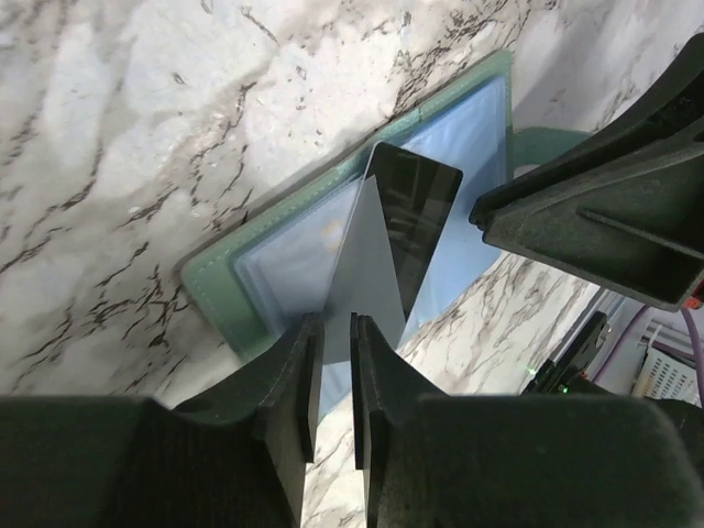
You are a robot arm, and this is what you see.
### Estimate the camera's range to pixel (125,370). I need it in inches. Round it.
5 inches

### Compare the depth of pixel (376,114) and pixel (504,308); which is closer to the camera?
Pixel (376,114)

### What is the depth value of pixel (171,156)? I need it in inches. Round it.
4 inches

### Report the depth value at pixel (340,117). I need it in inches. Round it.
6 inches

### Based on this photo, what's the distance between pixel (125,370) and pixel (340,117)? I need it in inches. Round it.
4 inches

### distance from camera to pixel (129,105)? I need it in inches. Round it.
4 inches

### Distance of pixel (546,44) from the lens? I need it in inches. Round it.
8 inches

